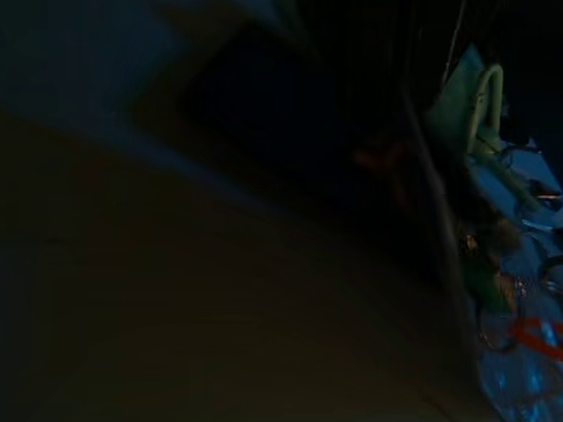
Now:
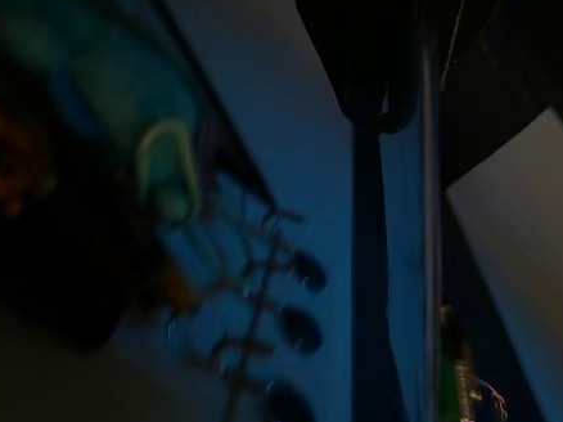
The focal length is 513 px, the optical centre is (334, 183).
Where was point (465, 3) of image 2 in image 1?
on the gripper
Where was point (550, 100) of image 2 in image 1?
out of view
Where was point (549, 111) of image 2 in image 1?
out of view
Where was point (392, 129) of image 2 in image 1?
on the gripper
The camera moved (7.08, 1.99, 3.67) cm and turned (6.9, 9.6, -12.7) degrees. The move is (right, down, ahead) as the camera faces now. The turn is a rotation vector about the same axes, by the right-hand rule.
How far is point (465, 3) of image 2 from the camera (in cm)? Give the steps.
Same point in image 1: it moves with the camera, so can't triangulate
Estimated depth ≈ 6.6 cm
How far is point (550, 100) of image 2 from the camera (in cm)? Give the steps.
Same point in image 1: out of view, so can't triangulate
Estimated depth ≈ 75.6 cm
